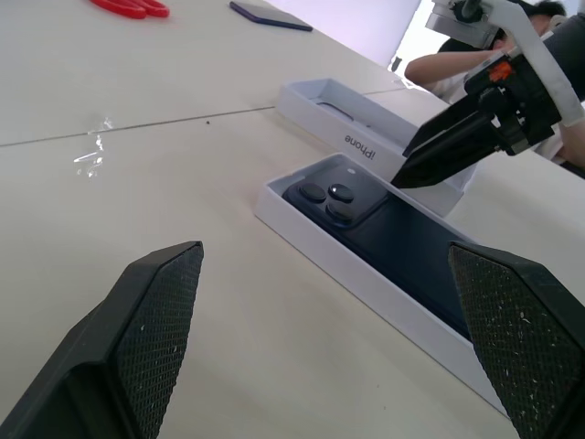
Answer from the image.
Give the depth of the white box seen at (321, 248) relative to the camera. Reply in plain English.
The camera is 181 mm from the white box seen at (321, 248).
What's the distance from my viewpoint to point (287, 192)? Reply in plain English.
192 mm, roughly.
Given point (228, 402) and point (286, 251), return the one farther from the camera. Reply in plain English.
My answer is point (286, 251).
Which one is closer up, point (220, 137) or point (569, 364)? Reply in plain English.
Should be point (569, 364).
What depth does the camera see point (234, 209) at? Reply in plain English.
About 202 mm from the camera.
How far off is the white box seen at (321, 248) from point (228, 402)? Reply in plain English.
approx 87 mm
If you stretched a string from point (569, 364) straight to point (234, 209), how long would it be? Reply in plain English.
About 166 mm.
